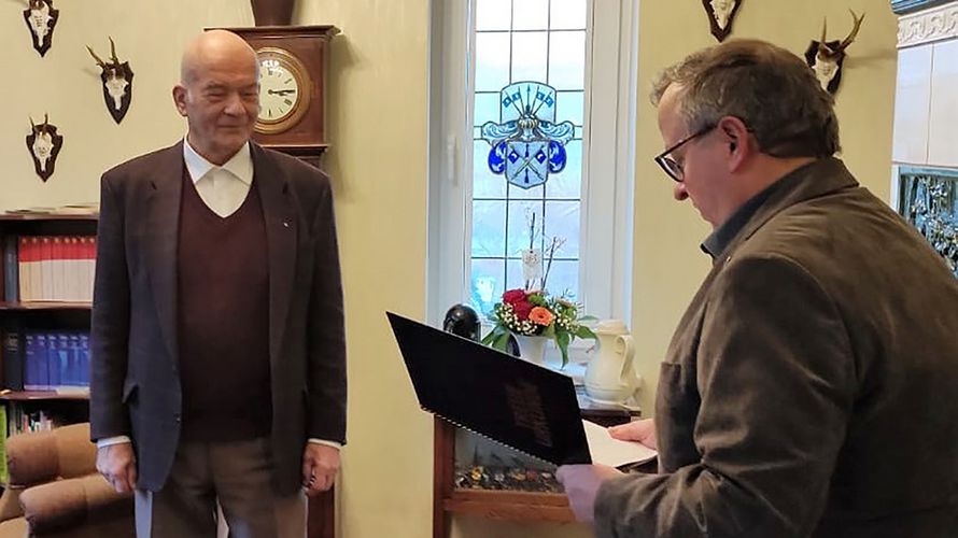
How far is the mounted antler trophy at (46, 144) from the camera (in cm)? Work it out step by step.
Opposite edges: (31, 118), (51, 177)
True size ≈ 19.7 cm
Size in pixels = √((51 - 31)² + (177 - 118)²) = 62 px
Focal length ≈ 900 px
Depth = focal length × true size / size in pixels = 900 × 19.7 / 62 = 286.0 cm
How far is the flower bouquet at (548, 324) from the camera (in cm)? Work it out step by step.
Opposite edges: (492, 307), (595, 337)
True size ≈ 31.5 cm
Size in pixels = √((595 - 492)² + (337 - 307)²) = 107 px
Depth = focal length × true size / size in pixels = 900 × 31.5 / 107 = 265.0 cm
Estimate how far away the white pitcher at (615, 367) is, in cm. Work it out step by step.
Opposite edges: (612, 319), (612, 404)
True size ≈ 24.0 cm
Size in pixels = 404 - 319 = 85 px
Depth = focal length × true size / size in pixels = 900 × 24.0 / 85 = 254.1 cm
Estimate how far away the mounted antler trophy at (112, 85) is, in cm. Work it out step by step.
Opposite edges: (91, 47), (118, 124)
True size ≈ 25.3 cm
Size in pixels = √((118 - 91)² + (124 - 47)²) = 82 px
Depth = focal length × true size / size in pixels = 900 × 25.3 / 82 = 277.7 cm
